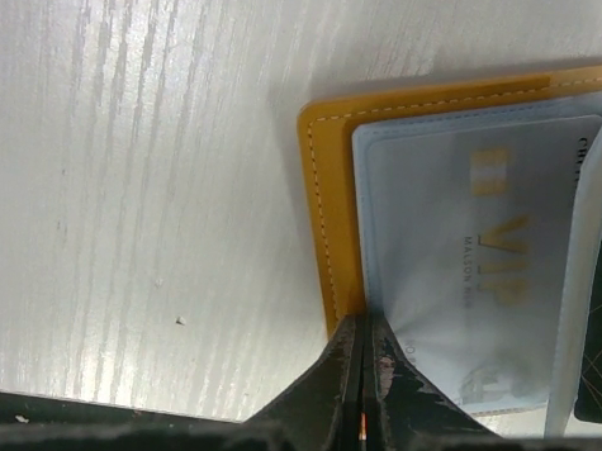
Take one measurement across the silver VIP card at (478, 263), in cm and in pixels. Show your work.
Real span: about 5.7 cm
Edges: (364, 262), (564, 264)
Span in the image = sqrt((564 - 364)^2 + (264 - 262)^2) = 200 px
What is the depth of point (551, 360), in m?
0.169
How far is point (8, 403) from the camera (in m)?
0.152
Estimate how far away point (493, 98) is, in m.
0.129
